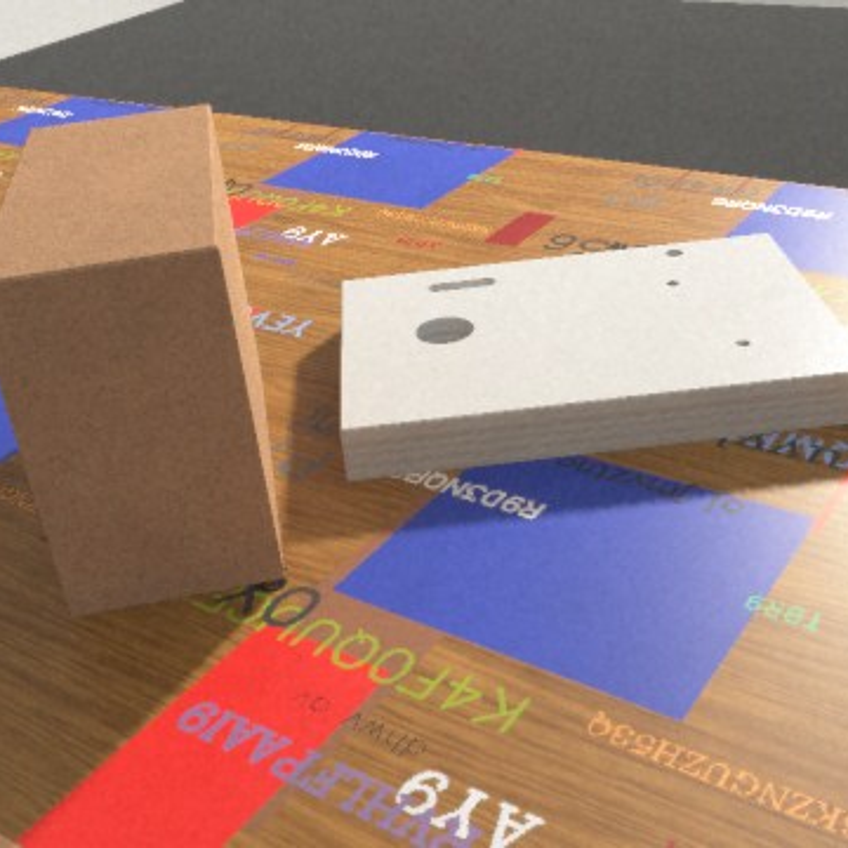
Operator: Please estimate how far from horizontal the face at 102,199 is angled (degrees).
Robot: 0
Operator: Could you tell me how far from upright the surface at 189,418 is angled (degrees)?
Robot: 0
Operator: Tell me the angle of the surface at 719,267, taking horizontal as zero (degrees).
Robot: 0
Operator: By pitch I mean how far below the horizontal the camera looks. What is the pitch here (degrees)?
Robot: 30
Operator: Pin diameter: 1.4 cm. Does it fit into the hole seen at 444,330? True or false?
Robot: True.
